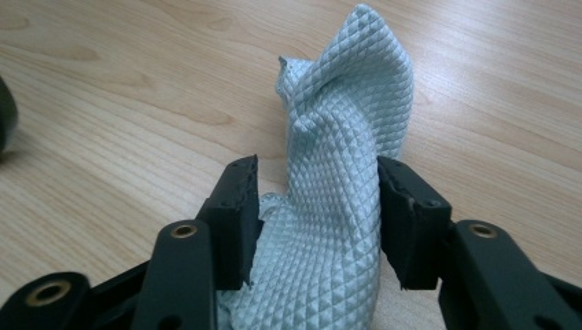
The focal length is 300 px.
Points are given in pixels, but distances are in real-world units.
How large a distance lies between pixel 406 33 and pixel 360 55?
11.3cm

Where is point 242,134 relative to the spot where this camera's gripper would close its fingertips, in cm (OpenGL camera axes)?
(-3.0, 2.3, -2.3)

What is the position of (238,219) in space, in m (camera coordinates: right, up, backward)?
(-0.012, -0.013, -0.070)

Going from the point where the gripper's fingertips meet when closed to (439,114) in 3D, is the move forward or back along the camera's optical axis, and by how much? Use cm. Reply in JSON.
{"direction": "forward", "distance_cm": 3.6}

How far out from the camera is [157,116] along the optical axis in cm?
13.8

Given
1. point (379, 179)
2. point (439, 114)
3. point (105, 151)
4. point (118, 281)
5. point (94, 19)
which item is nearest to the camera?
point (118, 281)

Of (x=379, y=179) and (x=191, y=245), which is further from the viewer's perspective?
(x=379, y=179)

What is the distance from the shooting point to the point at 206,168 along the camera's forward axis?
0.12m

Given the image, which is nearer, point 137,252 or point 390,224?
point 390,224

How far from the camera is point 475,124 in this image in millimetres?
146

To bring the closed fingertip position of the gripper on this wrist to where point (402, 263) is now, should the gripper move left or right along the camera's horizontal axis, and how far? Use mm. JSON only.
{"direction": "right", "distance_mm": 19}

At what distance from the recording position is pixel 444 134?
14.2cm

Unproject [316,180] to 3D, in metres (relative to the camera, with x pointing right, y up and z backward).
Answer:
(0.008, -0.005, -0.090)

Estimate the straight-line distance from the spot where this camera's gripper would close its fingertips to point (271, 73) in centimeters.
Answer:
7.4

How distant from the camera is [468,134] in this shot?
5.62 inches

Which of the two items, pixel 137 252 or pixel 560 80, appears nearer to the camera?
pixel 137 252

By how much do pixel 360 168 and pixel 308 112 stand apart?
26mm

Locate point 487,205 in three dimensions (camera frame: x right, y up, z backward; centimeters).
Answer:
(8.4, -1.7, -12.4)

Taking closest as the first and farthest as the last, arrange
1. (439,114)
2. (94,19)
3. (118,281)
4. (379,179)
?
(118,281), (379,179), (439,114), (94,19)

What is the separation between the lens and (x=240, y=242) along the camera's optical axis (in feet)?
0.23

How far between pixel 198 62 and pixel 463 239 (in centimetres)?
14.5

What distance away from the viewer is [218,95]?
146 millimetres

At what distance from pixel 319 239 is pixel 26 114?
144 millimetres

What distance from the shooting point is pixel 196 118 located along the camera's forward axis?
138 mm

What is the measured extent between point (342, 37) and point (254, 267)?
72 millimetres

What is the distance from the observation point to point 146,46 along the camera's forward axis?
0.533 feet

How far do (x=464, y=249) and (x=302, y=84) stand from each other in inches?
2.53
